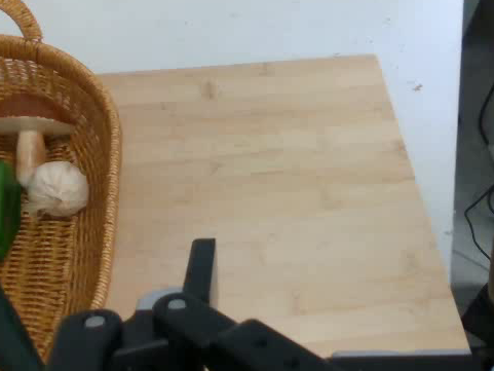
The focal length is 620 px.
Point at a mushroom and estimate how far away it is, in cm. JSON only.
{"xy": [28, 116], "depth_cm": 53.5}
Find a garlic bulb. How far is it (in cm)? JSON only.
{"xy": [58, 189], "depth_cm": 52.3}
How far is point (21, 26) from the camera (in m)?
0.56
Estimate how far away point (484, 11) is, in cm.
166.7
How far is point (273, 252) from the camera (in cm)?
55.4
